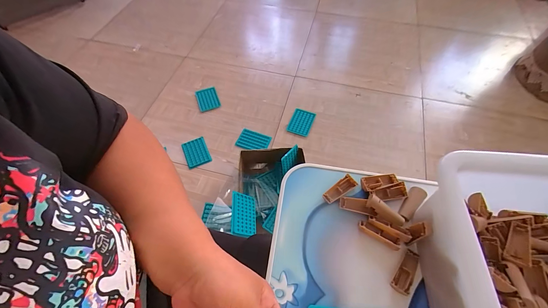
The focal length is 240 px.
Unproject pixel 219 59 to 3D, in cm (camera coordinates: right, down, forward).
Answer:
(-28.6, -49.4, 126.7)

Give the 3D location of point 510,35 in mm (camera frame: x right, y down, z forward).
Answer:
(1543, -773, 1575)

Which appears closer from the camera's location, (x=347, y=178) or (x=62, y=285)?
(x=62, y=285)

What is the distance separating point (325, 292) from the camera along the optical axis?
0.27 m

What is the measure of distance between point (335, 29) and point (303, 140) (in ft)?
2.92

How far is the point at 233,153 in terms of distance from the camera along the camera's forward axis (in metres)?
0.98

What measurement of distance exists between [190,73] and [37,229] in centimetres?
121.7

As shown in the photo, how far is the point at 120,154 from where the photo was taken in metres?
0.26

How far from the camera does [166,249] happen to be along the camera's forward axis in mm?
224

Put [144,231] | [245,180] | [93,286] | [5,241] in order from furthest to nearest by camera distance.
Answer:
[245,180] → [144,231] → [93,286] → [5,241]

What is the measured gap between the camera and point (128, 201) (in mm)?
235

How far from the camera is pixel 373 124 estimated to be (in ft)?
3.58

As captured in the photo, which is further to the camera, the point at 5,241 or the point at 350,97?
the point at 350,97

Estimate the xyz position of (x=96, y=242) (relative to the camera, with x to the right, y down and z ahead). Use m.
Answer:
(-0.124, 0.061, 0.168)

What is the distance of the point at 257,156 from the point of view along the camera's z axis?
85.9 centimetres

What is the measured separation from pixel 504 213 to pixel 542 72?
1.40 m

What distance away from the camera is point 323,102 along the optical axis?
1.15 meters

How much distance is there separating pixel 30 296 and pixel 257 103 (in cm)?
103.4

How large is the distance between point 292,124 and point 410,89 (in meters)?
0.71

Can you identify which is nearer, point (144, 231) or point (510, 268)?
point (144, 231)

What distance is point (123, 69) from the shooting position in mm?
1253

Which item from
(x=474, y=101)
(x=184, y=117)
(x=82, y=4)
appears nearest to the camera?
(x=184, y=117)

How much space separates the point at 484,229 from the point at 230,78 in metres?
1.13
